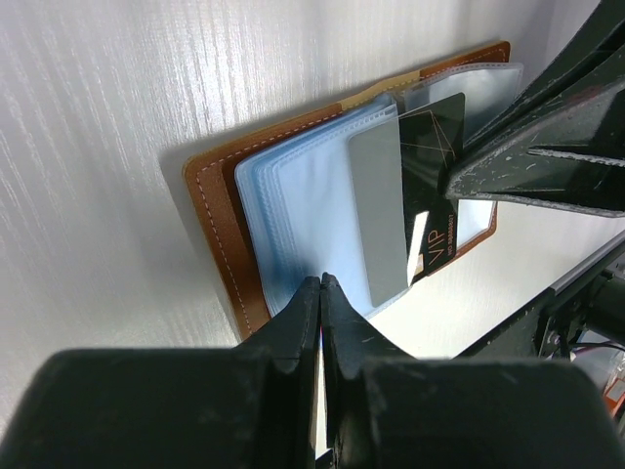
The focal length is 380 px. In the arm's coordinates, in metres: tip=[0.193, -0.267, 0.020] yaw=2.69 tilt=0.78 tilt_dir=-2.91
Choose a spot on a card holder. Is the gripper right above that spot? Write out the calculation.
Card holder: pixel (209, 171)
Where the gripper would land: (305, 274)
Offset right in the image ≈ -0.037 m
Offset up in the image ≈ 0.050 m
Image right, in the arm's axes = (cos(yaw), sin(yaw)) = (cos(2.69), sin(2.69)) = (-0.900, 0.436)
Image up, in the arm's axes = (-sin(yaw), cos(yaw)) = (-0.436, -0.900)
Move = offset right × image right + offset up × image up = -0.037 × (-0.900, 0.436) + 0.050 × (-0.436, -0.900) = (0.011, -0.061) m
New position = tip + move = (0.193, -0.267) + (0.011, -0.061) = (0.204, -0.328) m
Length of the move = √(0.011² + (-0.061)²) = 0.062 m
Lined up (within 0.02 m)? 0.062 ≥ 0.02, so no
